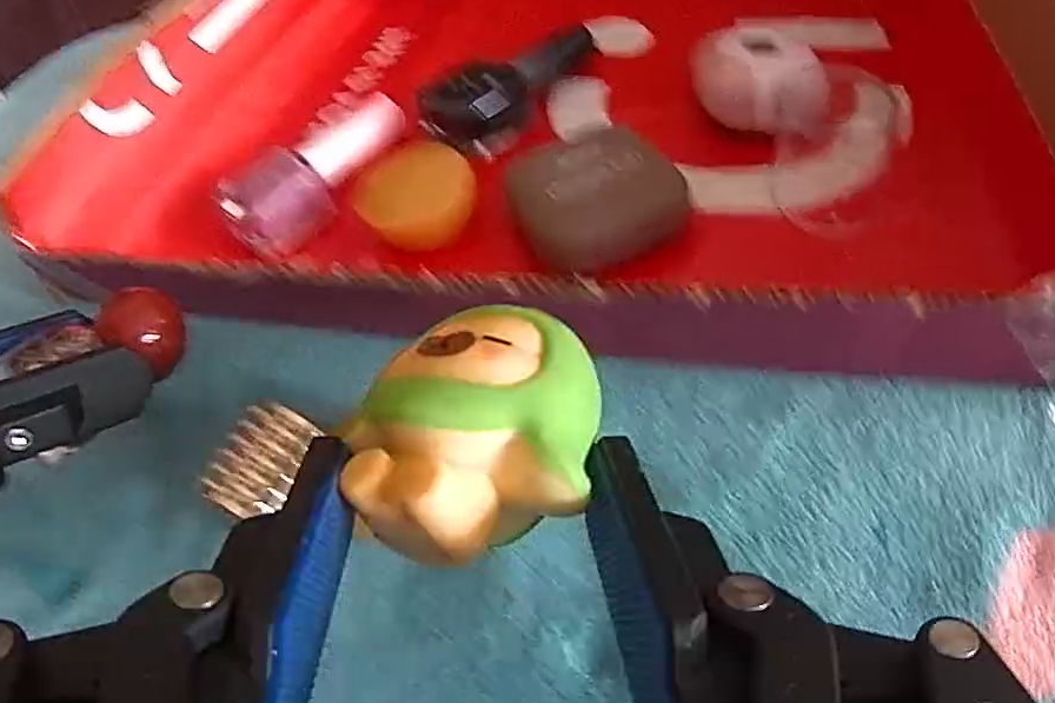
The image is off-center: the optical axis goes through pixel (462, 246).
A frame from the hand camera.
Operator: pos of the green-hooded toy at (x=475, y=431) relative to cam, x right, y down, z forward, in centimetres
Robot: [0.1, 2.3, 10.2]
